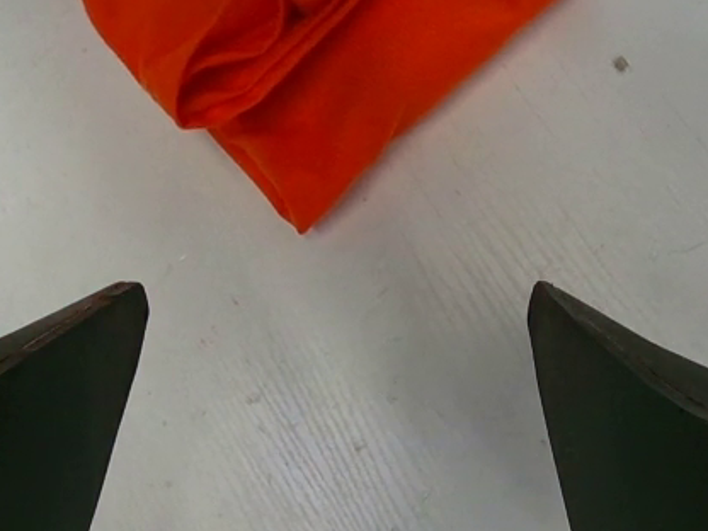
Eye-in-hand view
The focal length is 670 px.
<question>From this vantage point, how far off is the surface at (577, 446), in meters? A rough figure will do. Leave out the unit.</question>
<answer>0.12</answer>
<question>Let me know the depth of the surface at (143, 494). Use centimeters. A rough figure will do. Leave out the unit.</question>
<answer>28</answer>
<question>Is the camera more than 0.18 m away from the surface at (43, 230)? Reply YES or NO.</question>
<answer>YES</answer>
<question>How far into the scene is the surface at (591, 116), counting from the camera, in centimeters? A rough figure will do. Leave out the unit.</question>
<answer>26</answer>
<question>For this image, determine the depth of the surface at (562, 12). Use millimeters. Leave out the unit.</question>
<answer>263</answer>
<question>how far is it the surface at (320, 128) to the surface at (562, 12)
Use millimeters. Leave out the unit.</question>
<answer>110</answer>
